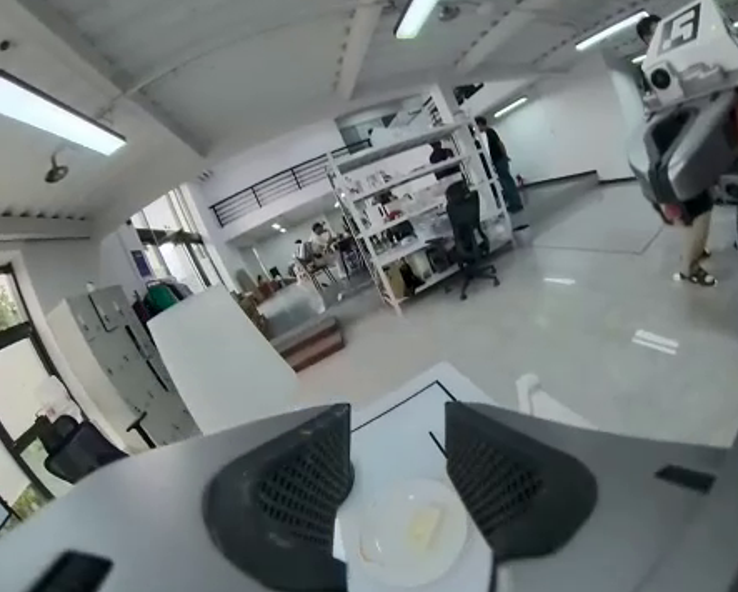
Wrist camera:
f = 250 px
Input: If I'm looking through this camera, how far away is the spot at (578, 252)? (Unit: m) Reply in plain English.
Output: The camera is 2.20 m from the spot at (578, 252).
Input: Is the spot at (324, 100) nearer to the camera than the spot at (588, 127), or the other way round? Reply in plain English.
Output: The spot at (324, 100) is closest.
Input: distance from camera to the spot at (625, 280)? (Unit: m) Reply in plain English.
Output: That's 1.47 m.
